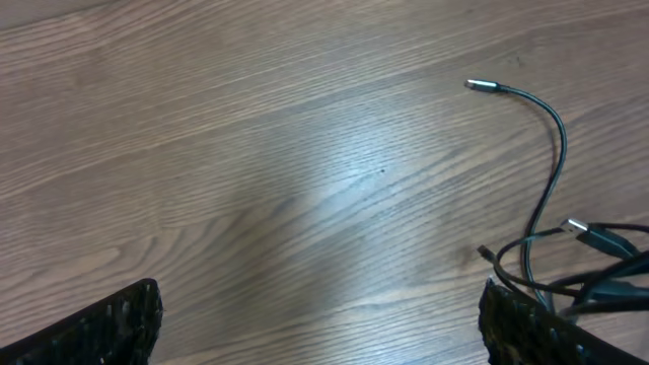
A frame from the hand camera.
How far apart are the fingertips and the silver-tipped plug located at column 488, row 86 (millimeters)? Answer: Approx. 336 mm
